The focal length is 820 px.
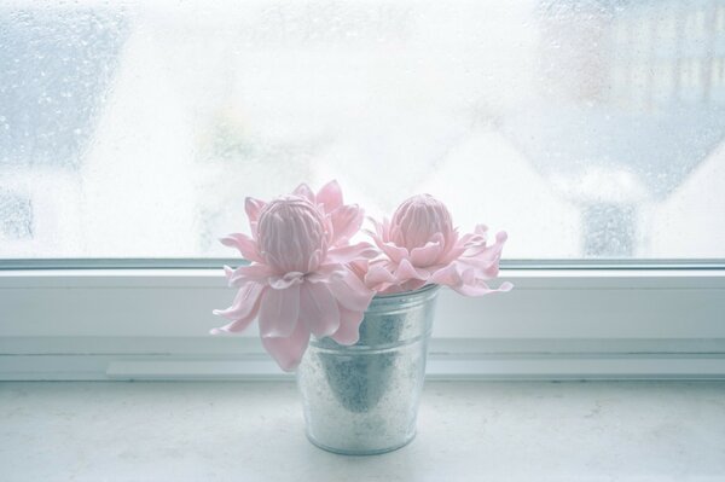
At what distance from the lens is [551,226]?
0.89 metres

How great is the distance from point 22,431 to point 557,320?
542 mm

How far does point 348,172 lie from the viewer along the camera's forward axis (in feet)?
2.89

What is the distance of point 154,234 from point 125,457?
26cm

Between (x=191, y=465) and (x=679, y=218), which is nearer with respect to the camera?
(x=191, y=465)

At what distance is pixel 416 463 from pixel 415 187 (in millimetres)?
303

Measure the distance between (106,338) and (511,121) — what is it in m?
0.49

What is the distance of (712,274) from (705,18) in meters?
0.26

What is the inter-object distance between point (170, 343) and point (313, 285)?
12.1 inches

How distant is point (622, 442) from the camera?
74cm

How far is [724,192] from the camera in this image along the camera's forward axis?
88 cm

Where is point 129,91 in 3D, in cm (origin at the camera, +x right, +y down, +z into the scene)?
(-25, -16, 87)

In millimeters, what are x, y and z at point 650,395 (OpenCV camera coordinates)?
(294, 158, 835)

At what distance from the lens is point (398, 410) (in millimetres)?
714

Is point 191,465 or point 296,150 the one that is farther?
point 296,150

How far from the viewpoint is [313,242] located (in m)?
0.63

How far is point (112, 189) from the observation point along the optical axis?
0.89 meters

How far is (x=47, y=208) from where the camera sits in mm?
886

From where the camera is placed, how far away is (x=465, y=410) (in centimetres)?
81

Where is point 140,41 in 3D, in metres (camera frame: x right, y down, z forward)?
(-0.23, -0.21, 0.86)
